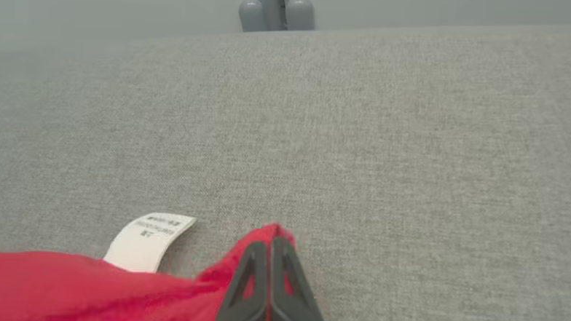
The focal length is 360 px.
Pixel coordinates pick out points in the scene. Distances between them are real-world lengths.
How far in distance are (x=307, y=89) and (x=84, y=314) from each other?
156 millimetres

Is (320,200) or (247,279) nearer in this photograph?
(247,279)

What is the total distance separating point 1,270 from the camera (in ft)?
0.426

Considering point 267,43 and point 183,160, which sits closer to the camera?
point 183,160

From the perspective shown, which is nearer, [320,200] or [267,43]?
[320,200]

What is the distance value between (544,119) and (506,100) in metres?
0.019

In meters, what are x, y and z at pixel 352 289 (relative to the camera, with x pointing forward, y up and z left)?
(0.124, -0.046, -0.024)

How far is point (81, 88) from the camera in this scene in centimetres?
24.6

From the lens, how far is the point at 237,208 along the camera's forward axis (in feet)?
0.504

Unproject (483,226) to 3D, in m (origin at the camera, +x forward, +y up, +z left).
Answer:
(0.137, -0.025, -0.074)

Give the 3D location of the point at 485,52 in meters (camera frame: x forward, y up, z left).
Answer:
(0.219, 0.060, -0.112)

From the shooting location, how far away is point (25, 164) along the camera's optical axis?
19.3cm

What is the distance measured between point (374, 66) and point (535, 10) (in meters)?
0.425

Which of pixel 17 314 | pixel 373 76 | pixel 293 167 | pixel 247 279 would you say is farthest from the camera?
pixel 373 76

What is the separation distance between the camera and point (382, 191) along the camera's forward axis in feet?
0.502

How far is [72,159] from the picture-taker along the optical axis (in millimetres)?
190

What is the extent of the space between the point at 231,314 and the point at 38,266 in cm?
10.5

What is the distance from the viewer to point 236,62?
243 millimetres

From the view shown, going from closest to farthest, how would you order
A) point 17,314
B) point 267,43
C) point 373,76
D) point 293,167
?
point 17,314 < point 293,167 < point 373,76 < point 267,43

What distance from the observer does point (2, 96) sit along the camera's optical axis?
0.846 ft

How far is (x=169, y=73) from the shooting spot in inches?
9.61

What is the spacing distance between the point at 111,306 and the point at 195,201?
0.188 ft

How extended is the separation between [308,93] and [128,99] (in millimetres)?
112
